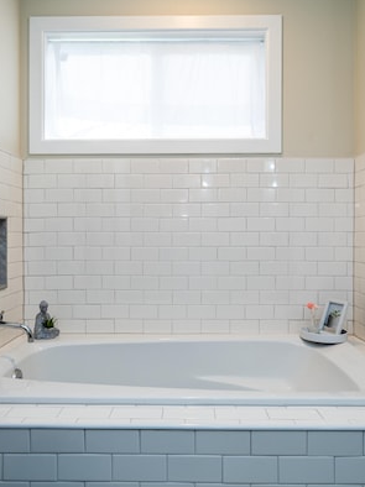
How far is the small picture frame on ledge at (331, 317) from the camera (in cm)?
197.3
